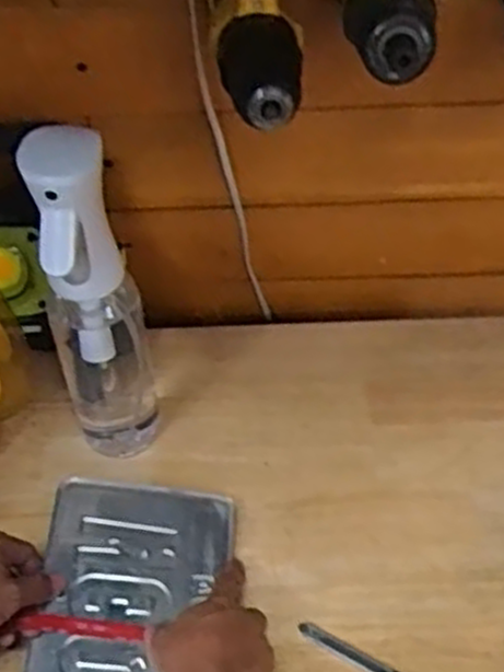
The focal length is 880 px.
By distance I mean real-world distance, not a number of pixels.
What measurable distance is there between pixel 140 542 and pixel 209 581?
0.196ft

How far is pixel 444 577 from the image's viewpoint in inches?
25.59

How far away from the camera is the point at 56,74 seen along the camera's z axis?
2.197 ft

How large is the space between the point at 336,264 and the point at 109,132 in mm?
246

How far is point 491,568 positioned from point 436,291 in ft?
1.00

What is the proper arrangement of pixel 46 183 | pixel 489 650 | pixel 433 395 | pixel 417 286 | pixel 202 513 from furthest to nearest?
1. pixel 417 286
2. pixel 433 395
3. pixel 202 513
4. pixel 489 650
5. pixel 46 183

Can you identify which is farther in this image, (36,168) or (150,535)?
(150,535)

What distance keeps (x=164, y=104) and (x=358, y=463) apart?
1.047ft

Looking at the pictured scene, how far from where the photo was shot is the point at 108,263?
1.927 feet

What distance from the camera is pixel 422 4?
52.7 cm

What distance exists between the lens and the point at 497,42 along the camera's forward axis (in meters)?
0.69

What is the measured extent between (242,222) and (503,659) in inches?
16.80

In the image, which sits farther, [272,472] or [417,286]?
[417,286]

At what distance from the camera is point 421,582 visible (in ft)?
2.12

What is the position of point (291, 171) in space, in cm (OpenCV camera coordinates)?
(3.3, -13.5, 75.8)

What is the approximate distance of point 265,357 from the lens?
2.622ft

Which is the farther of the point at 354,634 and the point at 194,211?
the point at 194,211

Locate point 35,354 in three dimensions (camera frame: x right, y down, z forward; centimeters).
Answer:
(-18.6, 1.7, 76.1)

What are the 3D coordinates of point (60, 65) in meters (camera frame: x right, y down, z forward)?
(-0.137, -0.192, 0.666)

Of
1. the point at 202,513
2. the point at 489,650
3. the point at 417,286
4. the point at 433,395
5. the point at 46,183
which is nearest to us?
the point at 46,183

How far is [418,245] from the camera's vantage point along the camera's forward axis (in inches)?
32.55

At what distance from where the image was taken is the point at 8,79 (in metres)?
0.67

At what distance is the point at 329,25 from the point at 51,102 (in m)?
0.21
